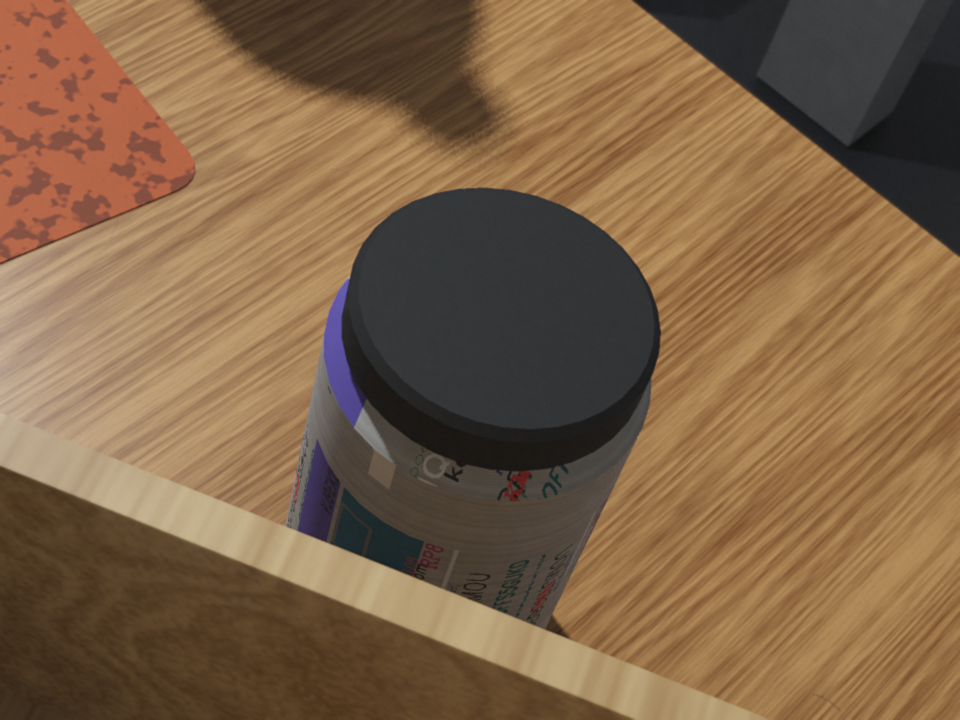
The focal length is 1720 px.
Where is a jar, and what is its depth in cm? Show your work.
Location: (477, 396)
Edge pixels: (326, 326), (631, 448)
Size in pixels = √((631 − 326)² + (448 − 326)²) = 328 px
Real size ≈ 7.2 cm
Distance from the camera = focal length × real size / size in pixels = 1720 × 7.2 / 328 = 37.8 cm
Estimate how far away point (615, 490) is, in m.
0.517
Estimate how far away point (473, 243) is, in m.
0.373
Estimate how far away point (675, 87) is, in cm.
62.5
